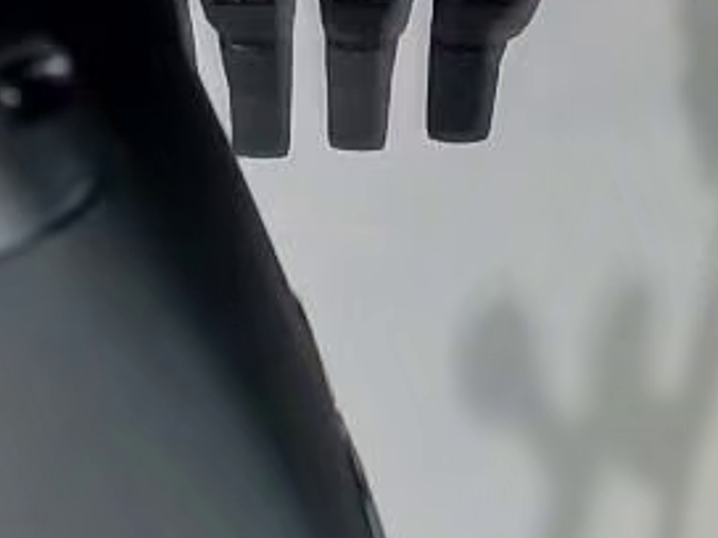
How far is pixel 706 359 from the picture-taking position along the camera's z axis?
1.714 feet

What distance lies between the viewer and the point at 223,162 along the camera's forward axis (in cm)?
6.6

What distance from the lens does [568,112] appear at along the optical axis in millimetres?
528

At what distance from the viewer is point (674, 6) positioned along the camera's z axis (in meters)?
0.56

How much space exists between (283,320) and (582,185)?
47.6 centimetres

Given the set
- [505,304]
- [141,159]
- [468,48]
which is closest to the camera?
[141,159]

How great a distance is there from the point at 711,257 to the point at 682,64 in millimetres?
133

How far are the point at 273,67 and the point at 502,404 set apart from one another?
1.104ft

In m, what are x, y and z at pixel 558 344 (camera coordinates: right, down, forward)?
(0.117, 0.042, 0.499)

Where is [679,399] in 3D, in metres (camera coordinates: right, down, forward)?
(0.188, 0.074, 0.513)

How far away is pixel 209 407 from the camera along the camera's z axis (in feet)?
0.21

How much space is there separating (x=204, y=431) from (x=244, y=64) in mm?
121

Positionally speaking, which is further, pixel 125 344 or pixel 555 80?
pixel 555 80

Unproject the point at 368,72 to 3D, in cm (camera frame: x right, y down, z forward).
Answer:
(0.2, -4.4, 17.4)

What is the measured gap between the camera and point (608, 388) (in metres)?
0.50

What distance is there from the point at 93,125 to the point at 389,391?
16.70 inches

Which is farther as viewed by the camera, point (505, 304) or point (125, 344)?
point (505, 304)

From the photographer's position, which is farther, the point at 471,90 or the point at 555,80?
the point at 555,80

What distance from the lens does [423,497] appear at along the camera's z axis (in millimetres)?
463

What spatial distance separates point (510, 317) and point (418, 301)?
57 millimetres

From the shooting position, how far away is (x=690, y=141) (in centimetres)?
54.8

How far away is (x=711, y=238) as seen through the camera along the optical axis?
0.54 metres

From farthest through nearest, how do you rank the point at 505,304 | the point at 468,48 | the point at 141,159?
the point at 505,304 > the point at 468,48 > the point at 141,159
